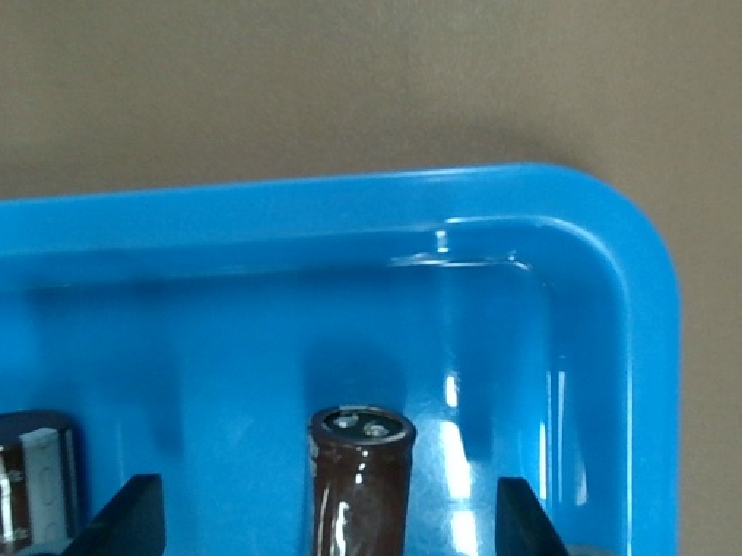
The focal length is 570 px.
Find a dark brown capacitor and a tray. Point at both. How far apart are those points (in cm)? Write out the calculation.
Dark brown capacitor: pixel (358, 444), depth ≈ 13.9 cm
Tray: pixel (495, 302), depth ≈ 16.3 cm
Offset in the image plane ≈ 5.2 cm
Depth offset = 16.3 − 13.9 = 2.4 cm
Straight-line distance = √(offset in the image plane² + depth offset²) = √(5.2² + 2.4²) = 5.7 cm
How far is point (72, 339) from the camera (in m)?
0.170
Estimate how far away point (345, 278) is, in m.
0.164
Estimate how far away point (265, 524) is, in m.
0.176
